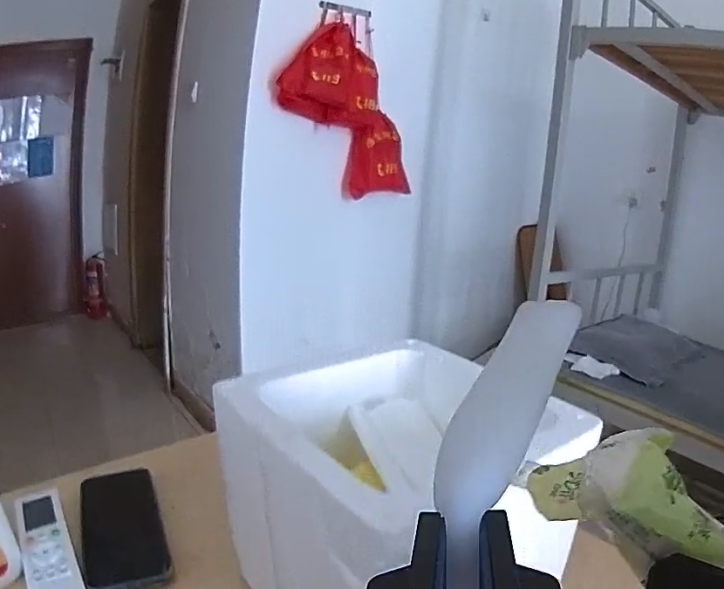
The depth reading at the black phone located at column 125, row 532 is 0.392 meters.
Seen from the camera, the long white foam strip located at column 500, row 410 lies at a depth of 0.126 meters.
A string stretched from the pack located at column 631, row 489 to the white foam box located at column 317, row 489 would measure 0.150 meters.
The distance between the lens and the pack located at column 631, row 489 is 0.119 meters.
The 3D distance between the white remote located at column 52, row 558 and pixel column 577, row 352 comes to 1.571 meters.
